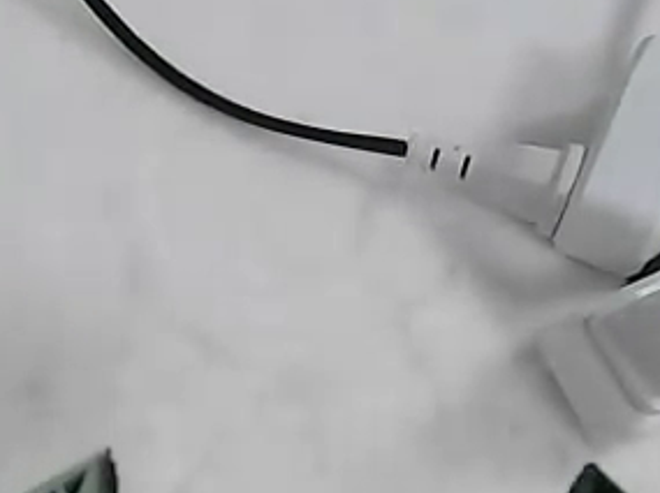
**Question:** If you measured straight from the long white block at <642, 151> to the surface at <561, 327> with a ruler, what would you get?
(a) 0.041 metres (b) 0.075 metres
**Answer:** (a) 0.041 metres

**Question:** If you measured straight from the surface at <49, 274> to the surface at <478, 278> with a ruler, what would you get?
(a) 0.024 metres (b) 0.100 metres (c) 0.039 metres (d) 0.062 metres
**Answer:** (b) 0.100 metres

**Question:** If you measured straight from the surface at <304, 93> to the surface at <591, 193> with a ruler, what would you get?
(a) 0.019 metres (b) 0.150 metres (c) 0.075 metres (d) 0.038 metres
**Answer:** (c) 0.075 metres

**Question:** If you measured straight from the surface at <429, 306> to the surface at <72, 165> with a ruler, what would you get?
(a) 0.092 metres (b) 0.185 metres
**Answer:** (a) 0.092 metres

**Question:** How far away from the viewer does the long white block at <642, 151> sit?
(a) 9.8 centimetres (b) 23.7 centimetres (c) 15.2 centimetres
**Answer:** (b) 23.7 centimetres

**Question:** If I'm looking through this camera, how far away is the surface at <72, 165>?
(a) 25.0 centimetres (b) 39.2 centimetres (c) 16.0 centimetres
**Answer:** (a) 25.0 centimetres

